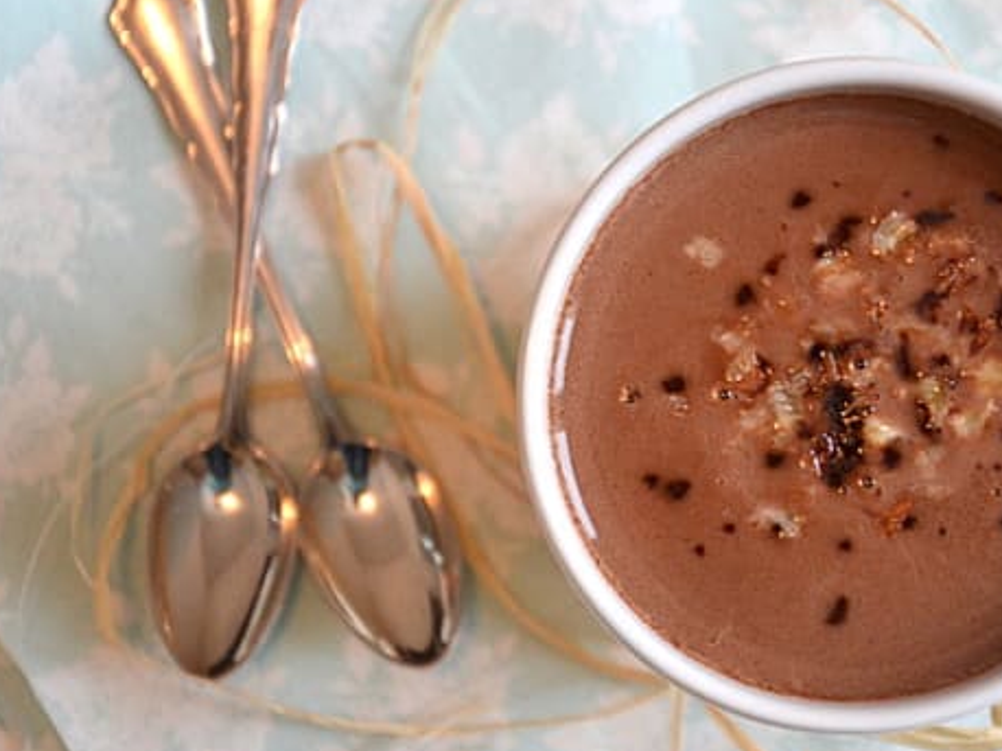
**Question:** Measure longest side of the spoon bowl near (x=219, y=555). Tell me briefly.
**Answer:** The longest visible dimension of the spoon bowl near (x=219, y=555) is 3.6 cm.

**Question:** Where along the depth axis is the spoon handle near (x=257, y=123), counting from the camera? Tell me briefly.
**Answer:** The spoon handle near (x=257, y=123) sits 35.4 cm from the camera.

